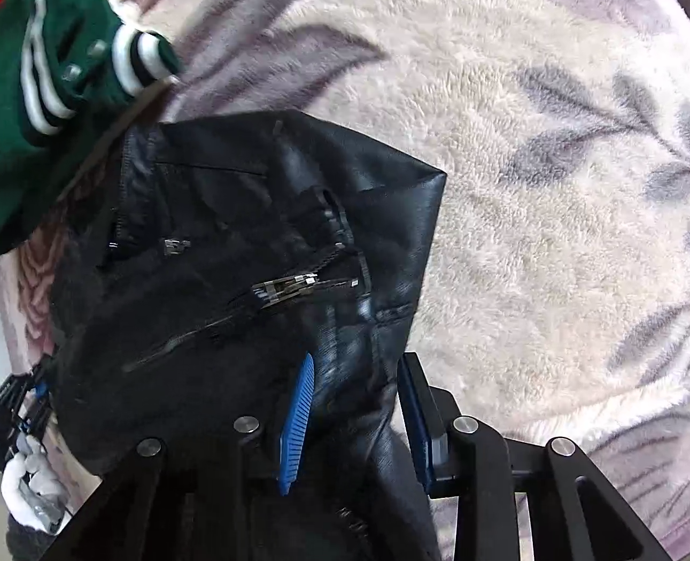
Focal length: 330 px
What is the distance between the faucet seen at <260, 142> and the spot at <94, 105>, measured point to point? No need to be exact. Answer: I don't see any faucet in this image.
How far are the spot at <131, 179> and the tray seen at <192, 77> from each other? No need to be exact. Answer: I can't see the tray here.
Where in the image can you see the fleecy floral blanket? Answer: <544, 182>
